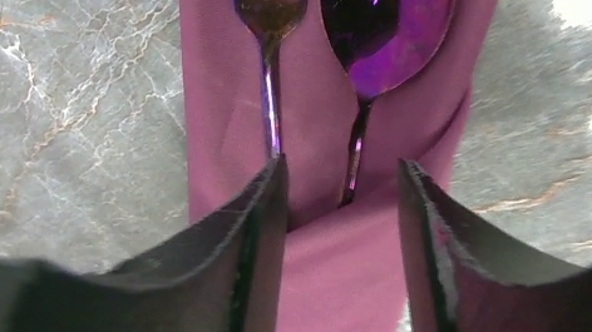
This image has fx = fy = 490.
Is the napkin at x=341, y=298 inside 0.13 metres of the manipulator's finger tips? Answer yes or no.
Yes.
